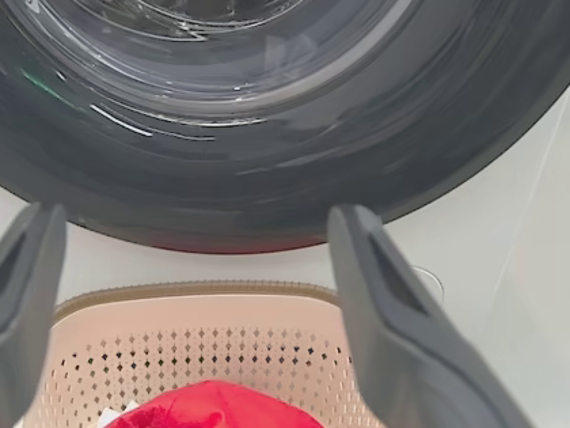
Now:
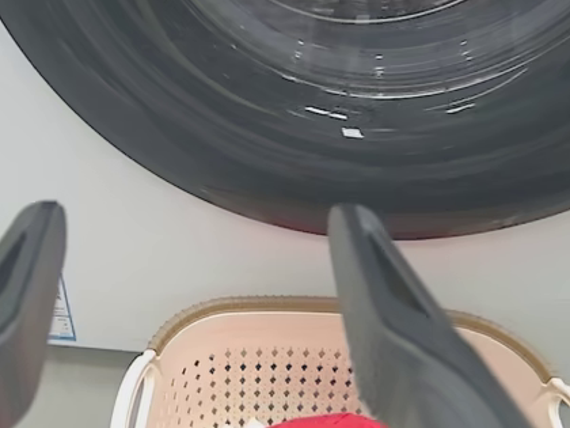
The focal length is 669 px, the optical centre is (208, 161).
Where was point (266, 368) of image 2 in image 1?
[147, 363]
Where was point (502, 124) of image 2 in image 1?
[320, 125]
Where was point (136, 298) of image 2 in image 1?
hidden
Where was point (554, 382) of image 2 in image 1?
hidden
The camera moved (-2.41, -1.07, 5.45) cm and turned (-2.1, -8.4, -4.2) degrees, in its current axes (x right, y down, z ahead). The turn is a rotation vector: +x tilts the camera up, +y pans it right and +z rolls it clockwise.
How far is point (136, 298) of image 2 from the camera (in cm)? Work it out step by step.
Match in image 1: hidden, so can't triangulate
Depth ≈ 53.0 cm
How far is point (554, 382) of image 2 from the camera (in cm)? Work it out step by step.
Match in image 1: hidden, so can't triangulate
Depth ≈ 41.6 cm
